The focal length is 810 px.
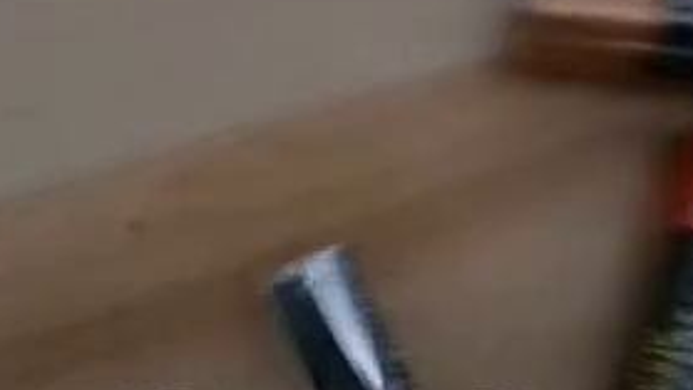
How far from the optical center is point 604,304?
0.394 feet

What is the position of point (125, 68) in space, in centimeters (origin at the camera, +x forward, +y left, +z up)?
(11.6, 3.2, 1.8)

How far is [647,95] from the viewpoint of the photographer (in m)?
0.123

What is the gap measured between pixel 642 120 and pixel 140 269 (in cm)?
7.5

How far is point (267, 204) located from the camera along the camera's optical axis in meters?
0.116

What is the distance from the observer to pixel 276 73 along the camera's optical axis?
118 millimetres

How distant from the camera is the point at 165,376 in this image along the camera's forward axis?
0.370 feet

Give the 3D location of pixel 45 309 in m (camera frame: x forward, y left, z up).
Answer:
(0.112, 0.044, -0.016)

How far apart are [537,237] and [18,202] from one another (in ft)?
0.247

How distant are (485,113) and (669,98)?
0.087ft

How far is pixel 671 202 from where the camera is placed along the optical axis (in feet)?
0.400

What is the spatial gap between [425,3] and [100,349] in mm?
68

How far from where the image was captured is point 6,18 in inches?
4.51

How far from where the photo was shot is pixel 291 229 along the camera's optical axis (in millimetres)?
116

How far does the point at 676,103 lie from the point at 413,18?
0.130 feet

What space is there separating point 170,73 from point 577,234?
63 mm

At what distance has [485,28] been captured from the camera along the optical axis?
12.1 centimetres

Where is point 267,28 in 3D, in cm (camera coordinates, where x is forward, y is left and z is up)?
(11.8, 1.2, 2.3)
